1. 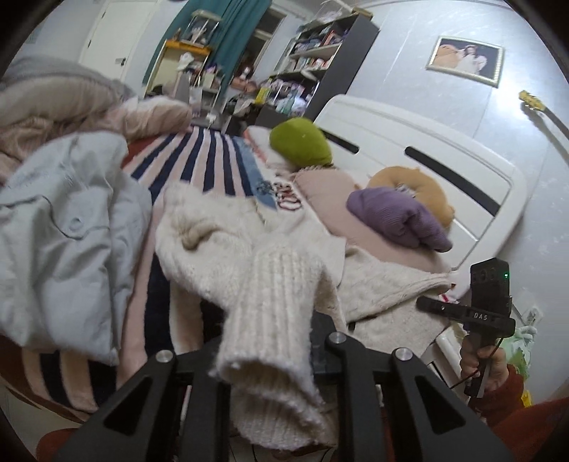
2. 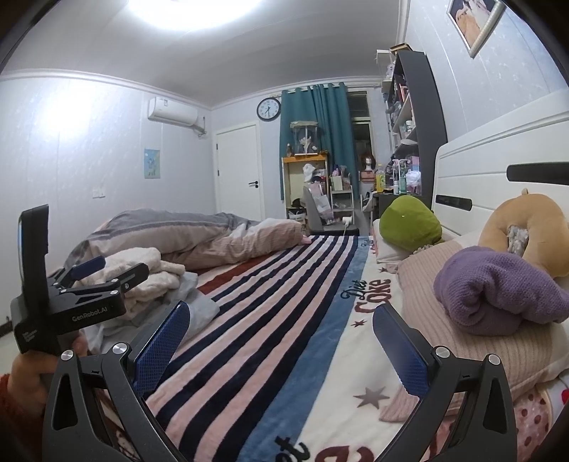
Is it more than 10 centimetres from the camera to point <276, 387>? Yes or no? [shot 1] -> no
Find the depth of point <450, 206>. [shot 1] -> In camera coordinates, point <450, 206> has a depth of 64.5 centimetres.
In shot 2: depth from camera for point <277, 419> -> The z-distance from the camera to point <277, 419> is 25.9 centimetres.
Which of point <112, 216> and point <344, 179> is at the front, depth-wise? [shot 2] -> The nearer to the camera, of point <112, 216> and point <344, 179>, is point <112, 216>.
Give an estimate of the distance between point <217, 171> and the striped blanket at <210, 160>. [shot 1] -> The straight-line distance between point <217, 171> and the striped blanket at <210, 160> is 11.2 centimetres.
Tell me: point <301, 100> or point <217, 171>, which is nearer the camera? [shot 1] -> Weighing point <301, 100> against point <217, 171> for camera distance, the nearer is point <217, 171>.
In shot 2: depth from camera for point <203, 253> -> The distance from the camera to point <203, 253> is 93.2 centimetres.
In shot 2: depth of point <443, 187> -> The range from the camera to point <443, 187> is 107.0 centimetres.
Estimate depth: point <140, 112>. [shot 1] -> The camera sees point <140, 112> at a depth of 60.4 centimetres.
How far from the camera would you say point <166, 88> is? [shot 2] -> Point <166, 88> lies at roughly 238.7 centimetres from the camera.
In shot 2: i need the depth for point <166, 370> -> Judging by eye, point <166, 370> is 34.9 centimetres from the camera.
